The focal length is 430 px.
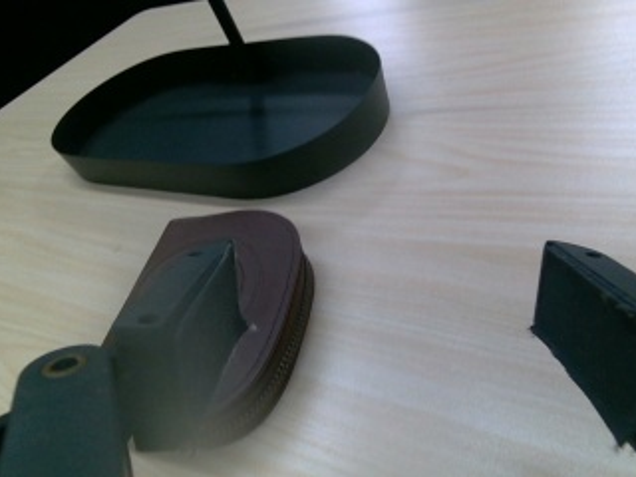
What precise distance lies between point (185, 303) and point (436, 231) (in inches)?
6.28

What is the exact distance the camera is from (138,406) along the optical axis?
0.238ft

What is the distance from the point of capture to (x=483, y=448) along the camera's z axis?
0.143 meters

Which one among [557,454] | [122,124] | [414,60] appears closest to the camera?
[557,454]

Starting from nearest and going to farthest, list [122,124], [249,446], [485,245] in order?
1. [249,446]
2. [485,245]
3. [122,124]

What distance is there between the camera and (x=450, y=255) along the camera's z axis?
20.0 cm

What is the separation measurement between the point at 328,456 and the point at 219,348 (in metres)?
0.092

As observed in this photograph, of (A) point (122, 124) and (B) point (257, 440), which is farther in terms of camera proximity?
(A) point (122, 124)

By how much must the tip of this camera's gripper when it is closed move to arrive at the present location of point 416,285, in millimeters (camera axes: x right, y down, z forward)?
(28, 15, 84)

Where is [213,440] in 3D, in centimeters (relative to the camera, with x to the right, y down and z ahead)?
(-4.0, 7.7, 16.8)

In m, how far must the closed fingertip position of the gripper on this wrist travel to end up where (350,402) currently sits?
0.083

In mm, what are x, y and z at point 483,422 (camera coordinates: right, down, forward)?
(59, 65, 149)

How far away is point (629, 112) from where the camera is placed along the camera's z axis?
0.223m

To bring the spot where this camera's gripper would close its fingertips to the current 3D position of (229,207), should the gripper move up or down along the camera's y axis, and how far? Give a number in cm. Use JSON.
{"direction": "up", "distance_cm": 2.6}

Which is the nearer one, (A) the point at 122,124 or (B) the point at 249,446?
(B) the point at 249,446

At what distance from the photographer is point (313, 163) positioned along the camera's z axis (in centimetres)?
25.8

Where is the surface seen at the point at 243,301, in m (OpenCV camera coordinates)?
(-0.031, 0.027, 0.187)

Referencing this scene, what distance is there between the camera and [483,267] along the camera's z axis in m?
0.190

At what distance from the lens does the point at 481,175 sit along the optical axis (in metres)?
0.228

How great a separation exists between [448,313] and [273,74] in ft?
0.922

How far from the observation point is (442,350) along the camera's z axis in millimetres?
171

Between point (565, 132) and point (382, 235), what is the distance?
0.118 m

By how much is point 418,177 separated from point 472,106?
71 millimetres

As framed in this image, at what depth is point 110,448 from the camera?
50 millimetres

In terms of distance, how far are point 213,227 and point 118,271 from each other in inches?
3.42

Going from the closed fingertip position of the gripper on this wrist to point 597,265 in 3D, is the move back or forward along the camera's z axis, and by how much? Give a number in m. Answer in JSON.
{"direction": "back", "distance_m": 0.032}
